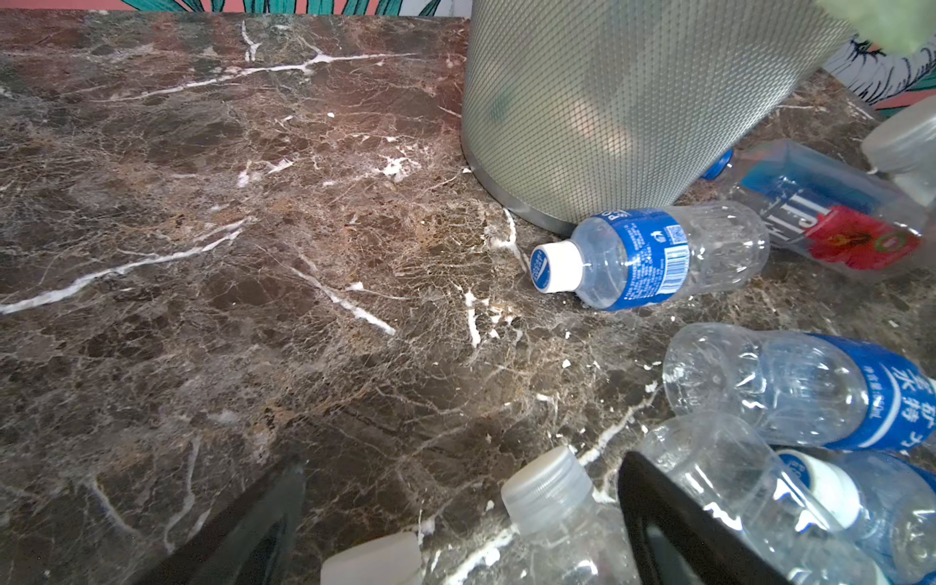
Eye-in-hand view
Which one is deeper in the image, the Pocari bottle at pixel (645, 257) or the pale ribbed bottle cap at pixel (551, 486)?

the Pocari bottle

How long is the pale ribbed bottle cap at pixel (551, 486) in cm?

3.8 cm

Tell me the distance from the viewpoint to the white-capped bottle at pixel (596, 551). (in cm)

17.4 cm

